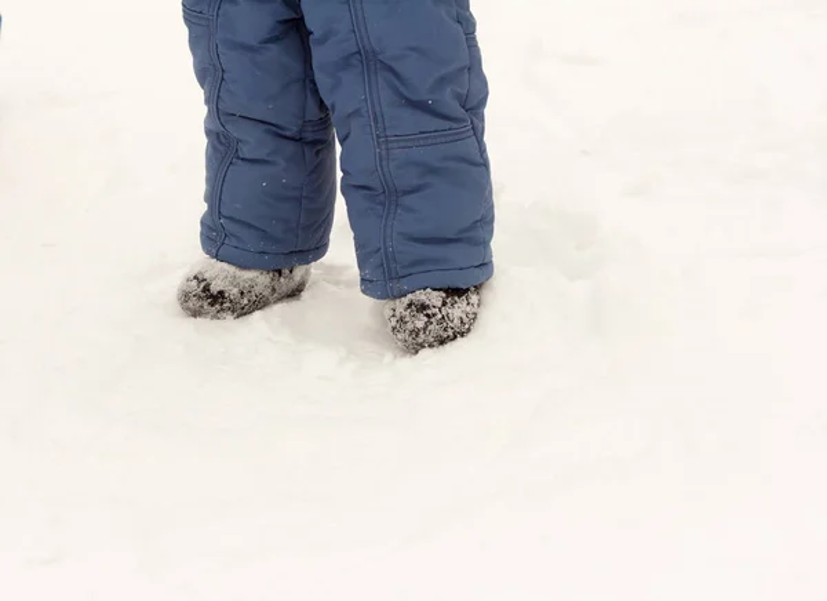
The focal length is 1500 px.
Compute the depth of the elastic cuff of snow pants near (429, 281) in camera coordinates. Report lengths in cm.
171.1 cm

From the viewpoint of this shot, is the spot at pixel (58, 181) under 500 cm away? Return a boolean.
true

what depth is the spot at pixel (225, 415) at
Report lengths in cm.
160.6 cm

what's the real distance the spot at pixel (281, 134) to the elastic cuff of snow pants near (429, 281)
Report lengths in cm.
24.8 cm

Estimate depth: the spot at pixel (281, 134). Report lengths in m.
1.755 m

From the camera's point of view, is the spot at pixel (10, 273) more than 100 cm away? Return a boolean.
true

